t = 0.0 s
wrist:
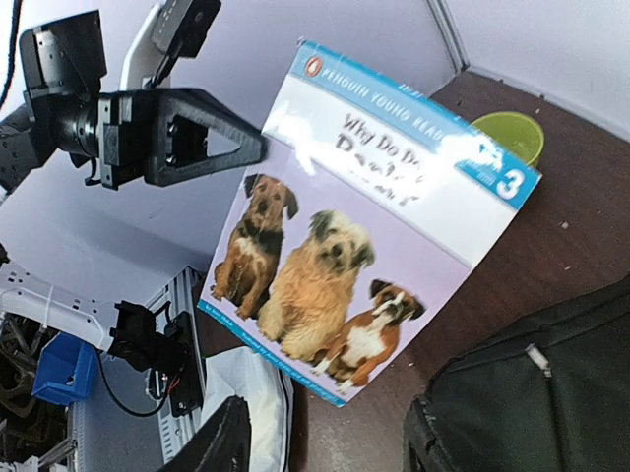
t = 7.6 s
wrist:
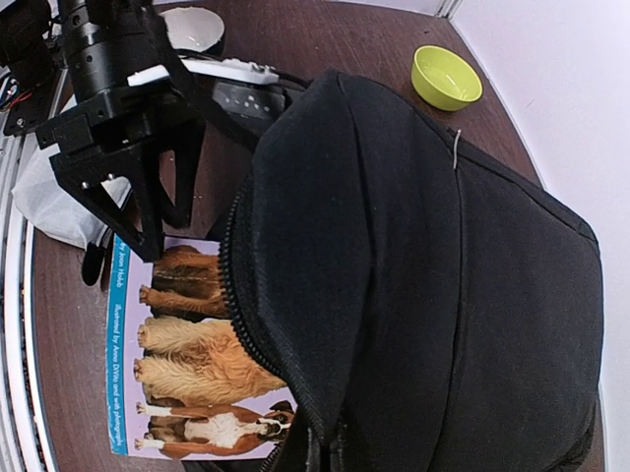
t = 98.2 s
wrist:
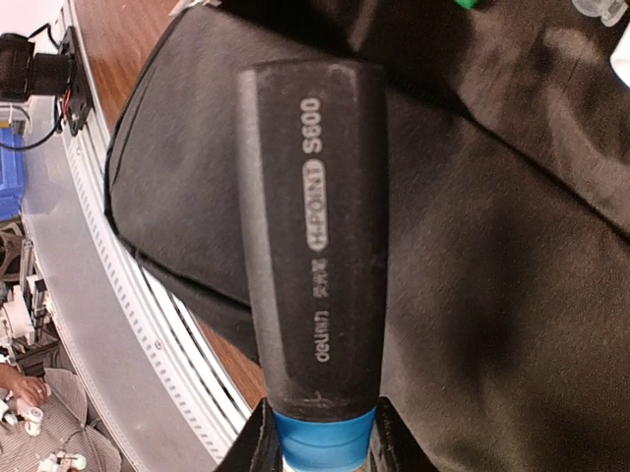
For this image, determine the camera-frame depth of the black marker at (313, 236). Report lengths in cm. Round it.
5 centimetres
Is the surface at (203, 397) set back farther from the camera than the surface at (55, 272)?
No
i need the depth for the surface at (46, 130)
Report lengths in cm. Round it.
44 centimetres
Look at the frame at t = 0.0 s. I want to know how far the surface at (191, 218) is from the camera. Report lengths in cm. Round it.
61 centimetres
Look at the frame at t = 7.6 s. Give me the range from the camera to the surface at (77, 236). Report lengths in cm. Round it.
25 centimetres
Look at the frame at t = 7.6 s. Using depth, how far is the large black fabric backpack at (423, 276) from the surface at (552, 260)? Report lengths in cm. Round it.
17 centimetres
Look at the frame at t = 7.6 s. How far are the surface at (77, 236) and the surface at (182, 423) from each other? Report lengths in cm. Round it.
19 centimetres
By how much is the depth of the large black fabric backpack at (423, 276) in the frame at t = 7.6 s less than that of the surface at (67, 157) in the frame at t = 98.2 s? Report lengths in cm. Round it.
16 centimetres
